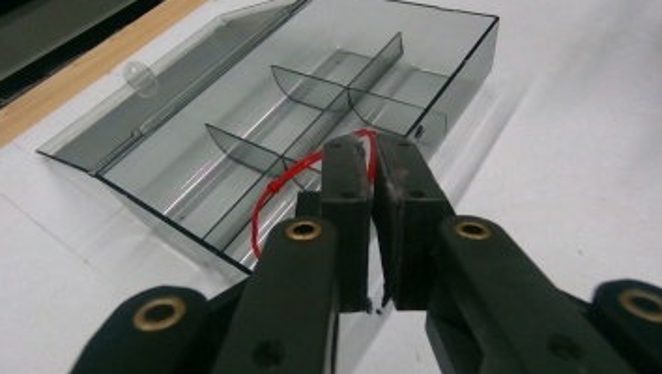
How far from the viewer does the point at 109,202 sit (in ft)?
0.806

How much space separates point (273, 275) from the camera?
0.216 ft

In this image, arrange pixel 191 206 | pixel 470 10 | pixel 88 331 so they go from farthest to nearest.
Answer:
pixel 470 10, pixel 191 206, pixel 88 331

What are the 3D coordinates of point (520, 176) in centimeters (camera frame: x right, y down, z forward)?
(9.5, -0.5, 20.0)

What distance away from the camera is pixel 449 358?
0.074 meters

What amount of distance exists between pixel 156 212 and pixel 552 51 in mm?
251

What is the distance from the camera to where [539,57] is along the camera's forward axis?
0.255 m

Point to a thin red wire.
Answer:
(272,186)

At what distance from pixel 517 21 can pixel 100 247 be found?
30.4 cm

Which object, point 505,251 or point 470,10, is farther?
point 470,10

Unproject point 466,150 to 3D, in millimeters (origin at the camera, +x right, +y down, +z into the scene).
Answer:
(73, -20, 217)

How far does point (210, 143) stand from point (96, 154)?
90 mm

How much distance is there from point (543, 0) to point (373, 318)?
0.268 m

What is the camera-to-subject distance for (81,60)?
0.412 meters

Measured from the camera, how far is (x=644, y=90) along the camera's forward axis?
21.9 cm

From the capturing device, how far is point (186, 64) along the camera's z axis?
0.329m

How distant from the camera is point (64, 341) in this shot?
19.1cm

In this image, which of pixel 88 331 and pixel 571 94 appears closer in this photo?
pixel 88 331
